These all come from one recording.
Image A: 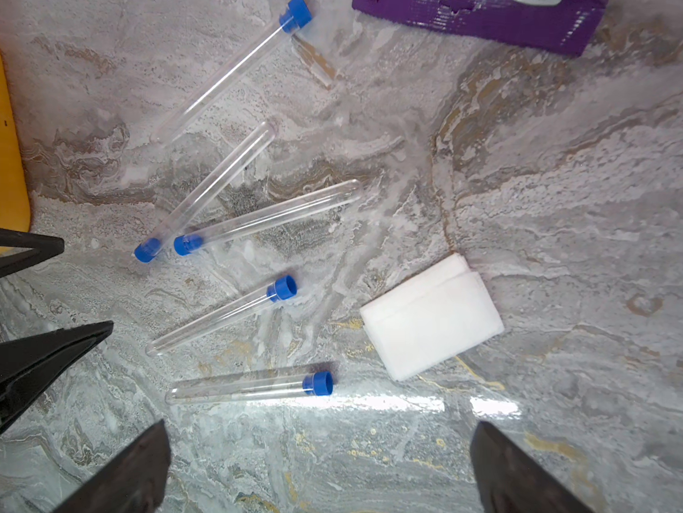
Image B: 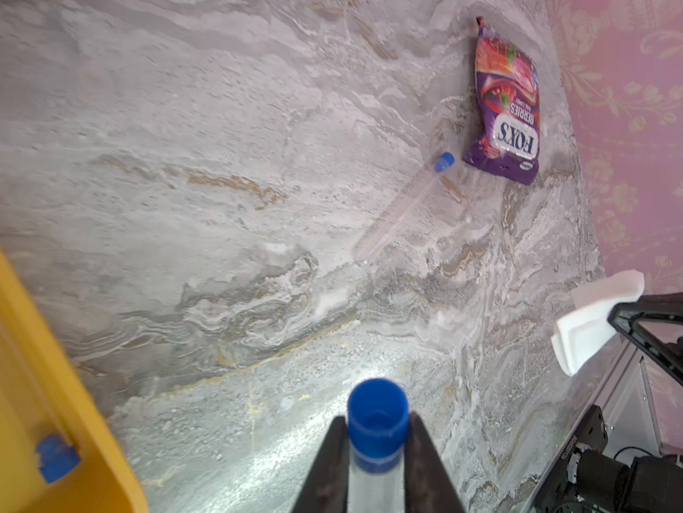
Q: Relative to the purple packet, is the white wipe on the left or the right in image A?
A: left
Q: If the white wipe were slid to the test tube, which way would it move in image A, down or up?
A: up
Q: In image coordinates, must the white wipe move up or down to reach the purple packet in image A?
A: up
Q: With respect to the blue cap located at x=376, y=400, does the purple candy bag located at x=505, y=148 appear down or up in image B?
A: up
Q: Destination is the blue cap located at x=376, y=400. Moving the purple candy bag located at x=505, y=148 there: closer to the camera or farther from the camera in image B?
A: closer
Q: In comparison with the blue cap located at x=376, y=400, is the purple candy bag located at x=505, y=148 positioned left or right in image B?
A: right
